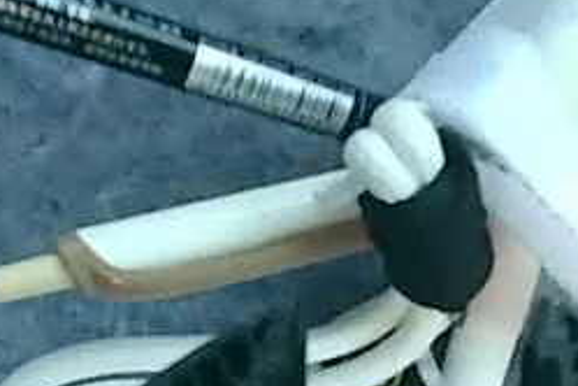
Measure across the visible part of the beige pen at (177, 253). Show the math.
Real span ~ 1.3 cm
Endpoints: (168, 210), (187, 294)
Apparent span = sqrt((187 - 168)**2 + (294 - 210)**2) = 86 px
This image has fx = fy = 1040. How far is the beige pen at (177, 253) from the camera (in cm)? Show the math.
Depth = focal length * real span / apparent span = 1040 * 1.3 / 86 = 15.7 cm
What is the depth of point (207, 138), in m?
0.191
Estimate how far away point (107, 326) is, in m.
0.183
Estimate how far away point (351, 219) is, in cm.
16.0
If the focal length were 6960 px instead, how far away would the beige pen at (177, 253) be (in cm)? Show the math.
Depth = focal length * real span / apparent span = 6960 * 1.3 / 86 = 105.2 cm
